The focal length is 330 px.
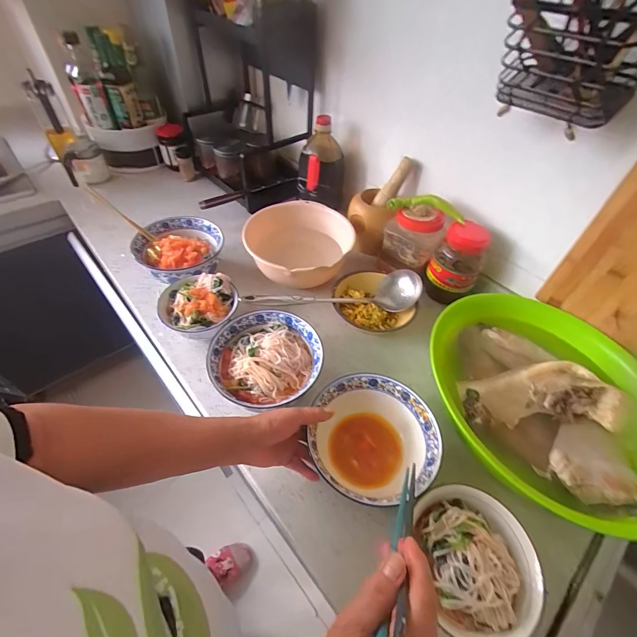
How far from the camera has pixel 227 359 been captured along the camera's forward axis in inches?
20.36

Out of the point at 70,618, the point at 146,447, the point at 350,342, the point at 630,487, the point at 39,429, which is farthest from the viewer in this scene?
the point at 350,342

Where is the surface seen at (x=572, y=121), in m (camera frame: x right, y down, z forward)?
(0.319, -0.248, 0.418)

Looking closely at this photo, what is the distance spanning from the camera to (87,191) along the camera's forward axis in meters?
0.88

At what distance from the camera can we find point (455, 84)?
99.5cm

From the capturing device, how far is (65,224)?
34.07 inches

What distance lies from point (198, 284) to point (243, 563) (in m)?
0.88

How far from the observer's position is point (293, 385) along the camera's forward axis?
1.647 ft

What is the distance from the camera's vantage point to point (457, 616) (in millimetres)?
346

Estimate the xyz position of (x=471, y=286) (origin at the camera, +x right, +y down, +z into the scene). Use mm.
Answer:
(302, -64, 657)

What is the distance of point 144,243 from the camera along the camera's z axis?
0.67 metres

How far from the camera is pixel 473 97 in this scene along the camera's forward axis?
1.04m

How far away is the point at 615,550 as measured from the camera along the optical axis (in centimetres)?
43.2

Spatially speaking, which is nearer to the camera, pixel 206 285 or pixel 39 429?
pixel 39 429

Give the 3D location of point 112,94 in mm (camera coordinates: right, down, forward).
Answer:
(-499, -541, 804)

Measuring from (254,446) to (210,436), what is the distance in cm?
5.5

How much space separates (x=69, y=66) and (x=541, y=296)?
1.15 metres

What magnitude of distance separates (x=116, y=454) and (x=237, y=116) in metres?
0.93

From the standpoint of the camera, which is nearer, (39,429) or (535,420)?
(39,429)

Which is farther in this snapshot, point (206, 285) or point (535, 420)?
point (206, 285)

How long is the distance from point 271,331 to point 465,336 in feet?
1.08

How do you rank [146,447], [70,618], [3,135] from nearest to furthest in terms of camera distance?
[70,618]
[146,447]
[3,135]

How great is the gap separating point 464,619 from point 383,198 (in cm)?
69.1
